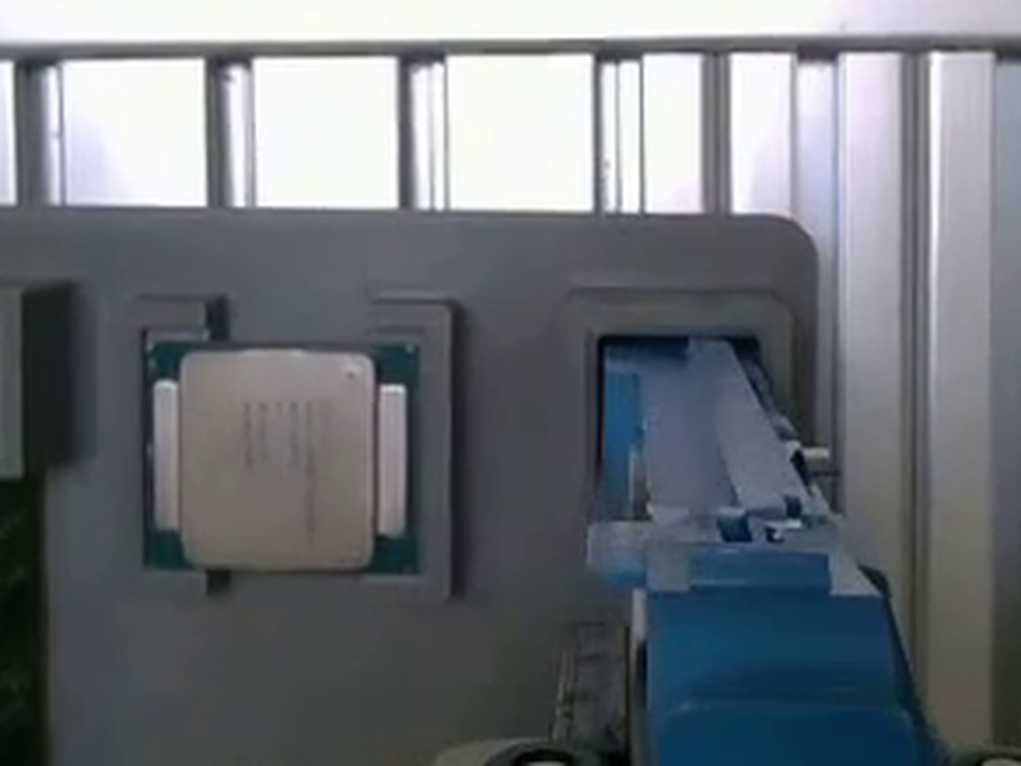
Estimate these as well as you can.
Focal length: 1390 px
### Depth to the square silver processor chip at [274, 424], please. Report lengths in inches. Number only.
10.3

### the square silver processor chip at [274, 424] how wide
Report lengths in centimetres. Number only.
3.7

